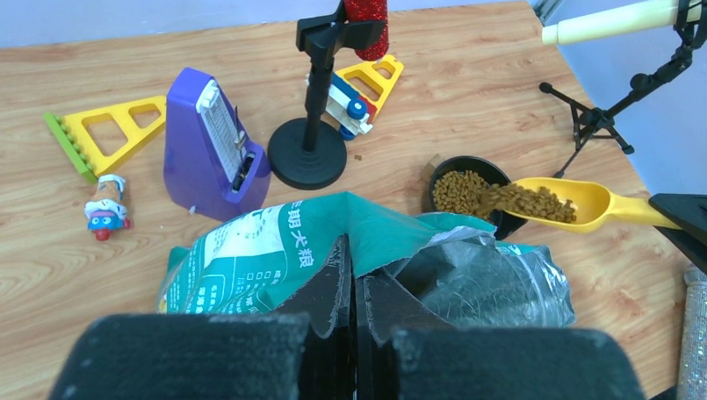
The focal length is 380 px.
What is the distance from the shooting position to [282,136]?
1.712ft

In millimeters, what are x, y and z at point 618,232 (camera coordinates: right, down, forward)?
(415, 52, 585)

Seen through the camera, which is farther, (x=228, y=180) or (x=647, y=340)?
(x=647, y=340)

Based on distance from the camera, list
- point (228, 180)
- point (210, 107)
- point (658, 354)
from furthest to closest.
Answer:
1. point (658, 354)
2. point (228, 180)
3. point (210, 107)

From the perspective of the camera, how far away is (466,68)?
2.173 feet

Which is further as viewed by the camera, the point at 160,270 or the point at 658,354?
the point at 658,354

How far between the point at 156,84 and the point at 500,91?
1.796 feet

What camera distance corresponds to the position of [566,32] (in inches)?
18.98

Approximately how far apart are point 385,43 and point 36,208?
1.454 ft

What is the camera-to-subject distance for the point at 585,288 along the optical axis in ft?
1.755

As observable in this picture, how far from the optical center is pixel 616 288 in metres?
0.545

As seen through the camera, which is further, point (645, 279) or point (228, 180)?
point (645, 279)

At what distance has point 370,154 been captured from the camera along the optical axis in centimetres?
55.6

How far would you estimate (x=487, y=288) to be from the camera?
17.5 cm

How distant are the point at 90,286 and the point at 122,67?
1.015 ft

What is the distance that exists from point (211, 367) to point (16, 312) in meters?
0.513

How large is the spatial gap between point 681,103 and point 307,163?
0.606 m

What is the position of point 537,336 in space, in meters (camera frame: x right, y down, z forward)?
(0.016, 0.012, 0.034)

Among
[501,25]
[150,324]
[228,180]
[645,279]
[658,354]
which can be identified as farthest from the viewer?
[501,25]

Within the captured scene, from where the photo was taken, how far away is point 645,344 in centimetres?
51.8

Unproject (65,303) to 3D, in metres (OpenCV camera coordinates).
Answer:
(-0.312, 0.113, 0.410)

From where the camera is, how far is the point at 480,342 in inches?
1.30

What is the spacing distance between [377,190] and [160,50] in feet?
1.252
